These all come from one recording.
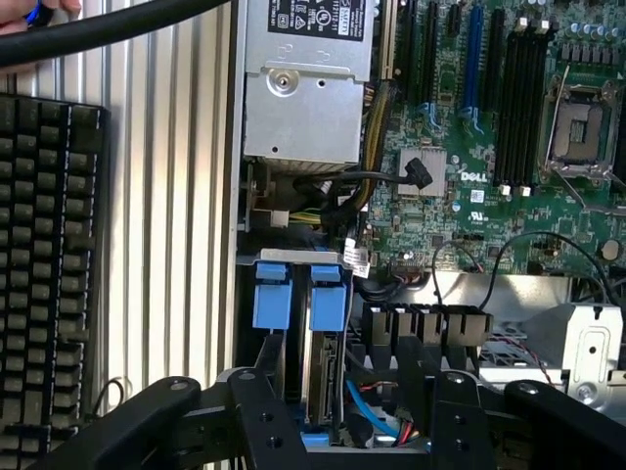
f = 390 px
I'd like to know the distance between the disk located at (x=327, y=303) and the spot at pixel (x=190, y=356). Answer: about 0.22 m
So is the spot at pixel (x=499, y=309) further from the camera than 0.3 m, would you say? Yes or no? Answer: yes
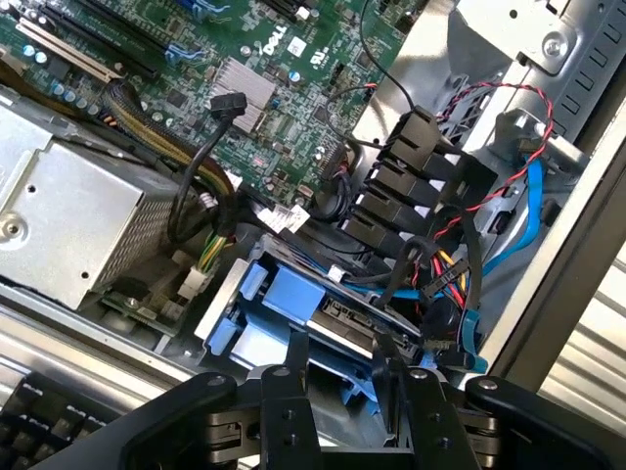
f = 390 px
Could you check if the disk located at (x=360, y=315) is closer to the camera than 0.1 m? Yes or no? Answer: no
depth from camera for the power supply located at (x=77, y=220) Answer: about 0.17 m
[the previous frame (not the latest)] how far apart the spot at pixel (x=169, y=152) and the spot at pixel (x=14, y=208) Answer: about 0.14 m
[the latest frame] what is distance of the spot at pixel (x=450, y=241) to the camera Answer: about 0.26 m
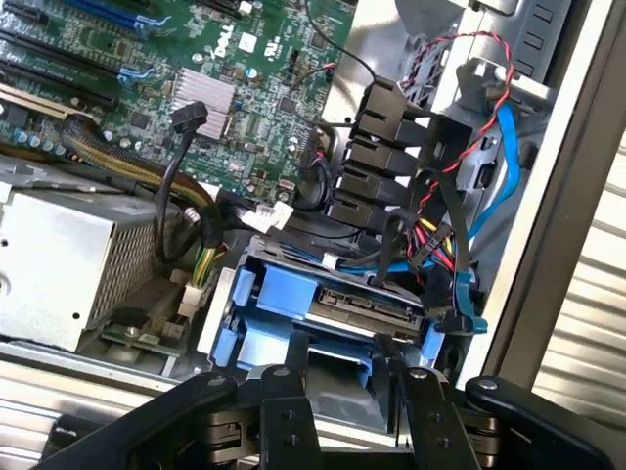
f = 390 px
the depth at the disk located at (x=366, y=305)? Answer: about 0.21 m
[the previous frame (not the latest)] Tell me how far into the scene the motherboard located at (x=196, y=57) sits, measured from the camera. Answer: about 0.31 m
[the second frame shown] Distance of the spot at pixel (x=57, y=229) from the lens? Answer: about 0.17 m
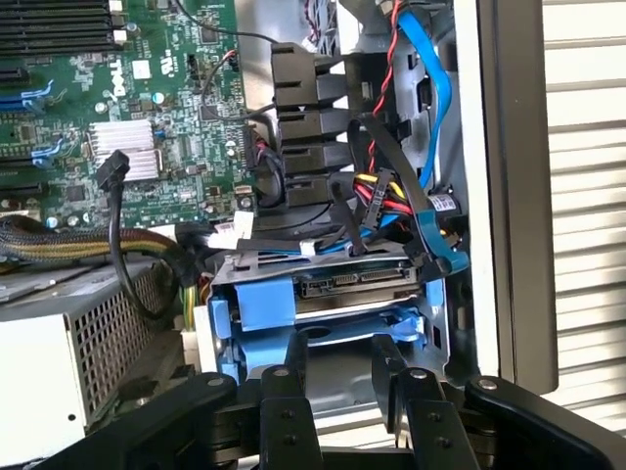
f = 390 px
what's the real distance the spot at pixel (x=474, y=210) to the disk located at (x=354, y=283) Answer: about 0.07 m
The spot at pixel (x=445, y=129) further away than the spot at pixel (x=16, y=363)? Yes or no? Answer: yes
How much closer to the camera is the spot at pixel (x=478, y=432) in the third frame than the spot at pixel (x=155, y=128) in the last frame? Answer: 0.20 m
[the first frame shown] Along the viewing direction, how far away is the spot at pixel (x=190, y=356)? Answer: about 0.39 m
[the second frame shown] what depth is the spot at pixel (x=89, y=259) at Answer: about 0.17 m
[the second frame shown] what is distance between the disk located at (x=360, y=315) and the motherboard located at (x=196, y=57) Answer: about 0.24 m
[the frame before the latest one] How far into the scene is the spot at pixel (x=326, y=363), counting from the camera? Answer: about 0.25 m
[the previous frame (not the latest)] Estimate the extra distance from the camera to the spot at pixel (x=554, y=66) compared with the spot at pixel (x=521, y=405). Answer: about 0.17 m
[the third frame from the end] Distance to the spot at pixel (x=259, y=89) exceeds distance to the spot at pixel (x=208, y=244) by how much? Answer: about 0.05 m
